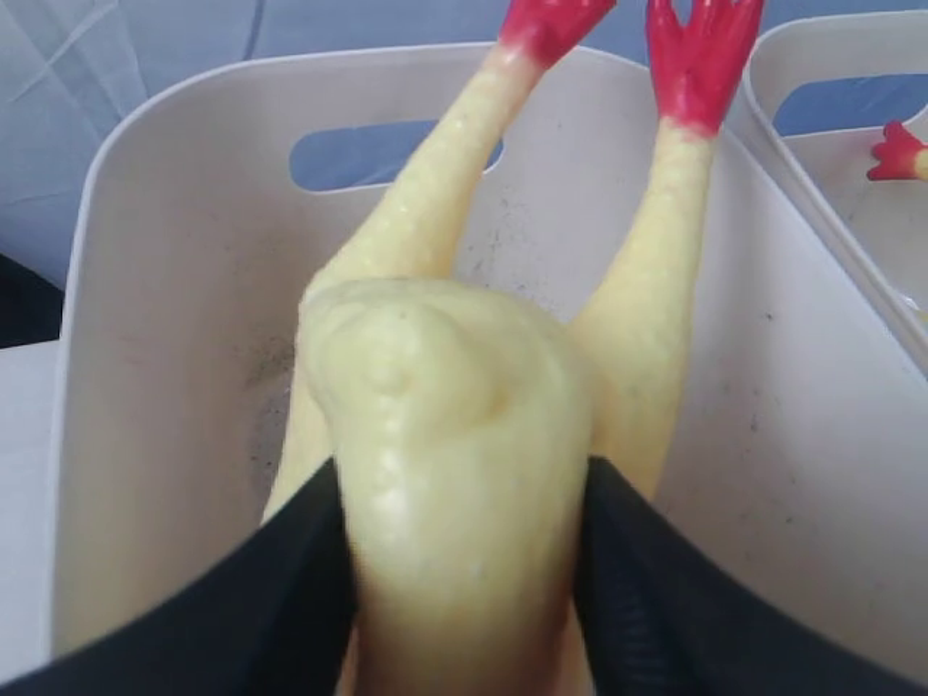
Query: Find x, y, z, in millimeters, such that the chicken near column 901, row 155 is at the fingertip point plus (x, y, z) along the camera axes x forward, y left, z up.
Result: (171, -175, 96)
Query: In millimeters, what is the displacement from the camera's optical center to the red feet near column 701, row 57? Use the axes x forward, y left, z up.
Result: (186, -62, 67)
